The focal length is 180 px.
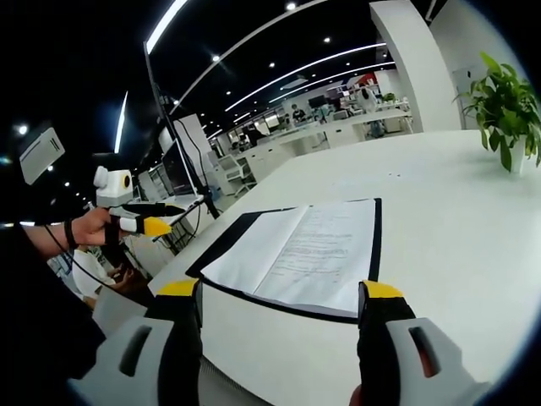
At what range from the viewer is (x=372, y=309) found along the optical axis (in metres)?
0.092

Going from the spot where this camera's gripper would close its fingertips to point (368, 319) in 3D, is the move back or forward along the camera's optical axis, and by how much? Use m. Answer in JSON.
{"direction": "back", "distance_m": 0.039}

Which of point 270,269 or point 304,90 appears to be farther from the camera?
point 304,90

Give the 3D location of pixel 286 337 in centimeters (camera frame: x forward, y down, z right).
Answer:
(20.3, 18.3, 1.4)

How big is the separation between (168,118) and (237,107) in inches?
215.61

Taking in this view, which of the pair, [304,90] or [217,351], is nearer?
[217,351]

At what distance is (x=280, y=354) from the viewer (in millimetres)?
179

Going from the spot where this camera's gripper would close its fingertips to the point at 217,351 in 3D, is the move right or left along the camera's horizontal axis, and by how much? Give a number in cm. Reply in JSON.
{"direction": "left", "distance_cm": 10.0}

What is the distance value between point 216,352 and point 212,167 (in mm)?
3903

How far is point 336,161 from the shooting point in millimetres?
801

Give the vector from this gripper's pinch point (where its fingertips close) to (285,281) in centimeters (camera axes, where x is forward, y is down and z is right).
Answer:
(16.6, 6.7, 1.0)

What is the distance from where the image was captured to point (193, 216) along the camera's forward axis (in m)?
1.997

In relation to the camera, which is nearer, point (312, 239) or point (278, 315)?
point (278, 315)

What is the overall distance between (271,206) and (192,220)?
1.683m

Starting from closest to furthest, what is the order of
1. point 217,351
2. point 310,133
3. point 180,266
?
1. point 217,351
2. point 180,266
3. point 310,133

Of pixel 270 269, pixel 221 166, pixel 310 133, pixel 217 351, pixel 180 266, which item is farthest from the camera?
pixel 221 166

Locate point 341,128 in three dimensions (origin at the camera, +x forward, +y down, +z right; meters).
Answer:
(2.124, -1.041, 0.865)

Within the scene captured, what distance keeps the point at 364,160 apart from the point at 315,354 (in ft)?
2.348

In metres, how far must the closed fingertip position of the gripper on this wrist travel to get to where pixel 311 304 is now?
0.136

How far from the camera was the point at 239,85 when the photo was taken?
415.4 centimetres

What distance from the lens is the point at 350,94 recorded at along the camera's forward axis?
403.1 centimetres

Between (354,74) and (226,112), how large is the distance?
4972mm

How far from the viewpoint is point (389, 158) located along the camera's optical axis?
1.928ft

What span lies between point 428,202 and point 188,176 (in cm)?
74.2

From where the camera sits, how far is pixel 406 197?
354 millimetres

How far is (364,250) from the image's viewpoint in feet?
0.908

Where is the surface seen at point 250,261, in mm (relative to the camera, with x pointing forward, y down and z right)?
(384, 123, -60)
